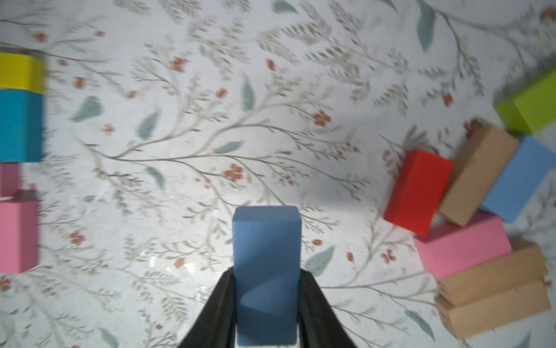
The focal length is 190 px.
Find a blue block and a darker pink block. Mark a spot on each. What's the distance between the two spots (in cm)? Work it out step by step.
Blue block: at (267, 227), depth ≈ 8.0 cm
Darker pink block: at (454, 248), depth ≈ 15.4 cm
Difference in the image plane ≈ 15.3 cm
Depth difference = 15.4 - 8.0 = 7.4 cm
Straight-line distance = sqrt(difference in the image plane^2 + depth difference^2) = sqrt(15.3^2 + 7.4^2) = 17.0 cm
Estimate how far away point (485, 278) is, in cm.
15.4
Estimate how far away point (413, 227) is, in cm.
15.6
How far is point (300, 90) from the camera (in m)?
0.174
